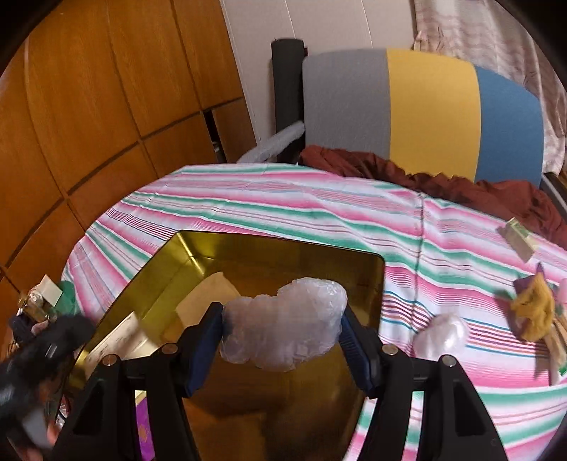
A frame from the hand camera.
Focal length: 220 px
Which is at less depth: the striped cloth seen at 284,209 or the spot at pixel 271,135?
The striped cloth seen at 284,209, it seems.
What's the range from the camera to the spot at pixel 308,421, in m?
The depth is 0.135 m.
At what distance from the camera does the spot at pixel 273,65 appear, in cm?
Roughly 82.2 cm.
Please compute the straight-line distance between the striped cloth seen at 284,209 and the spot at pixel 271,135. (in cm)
Roughly 114.7 cm in a straight line.
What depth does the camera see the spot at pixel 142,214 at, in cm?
Estimated at 49.9 cm.
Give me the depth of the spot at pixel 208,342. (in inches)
About 3.3 in.
